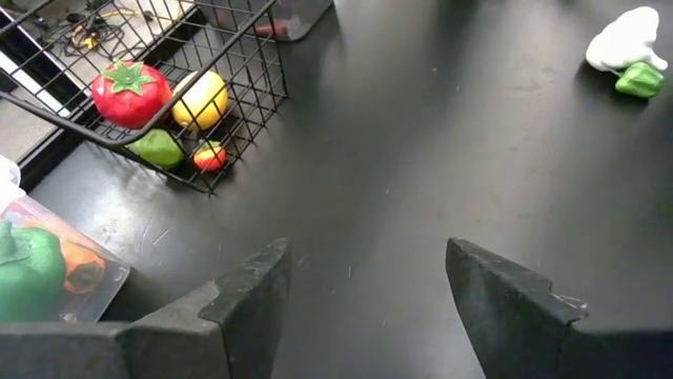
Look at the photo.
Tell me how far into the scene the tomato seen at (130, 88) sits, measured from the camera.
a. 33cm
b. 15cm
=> a
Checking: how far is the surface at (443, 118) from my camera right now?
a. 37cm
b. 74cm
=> a
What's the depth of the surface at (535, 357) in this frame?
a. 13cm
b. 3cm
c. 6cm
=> c
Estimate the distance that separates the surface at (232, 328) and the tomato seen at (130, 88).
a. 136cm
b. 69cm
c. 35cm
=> c
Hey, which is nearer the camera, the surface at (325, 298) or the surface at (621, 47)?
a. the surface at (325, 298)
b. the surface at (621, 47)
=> a
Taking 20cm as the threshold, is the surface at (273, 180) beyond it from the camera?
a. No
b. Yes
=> b
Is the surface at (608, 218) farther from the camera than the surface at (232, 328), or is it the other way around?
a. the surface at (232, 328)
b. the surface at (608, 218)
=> b
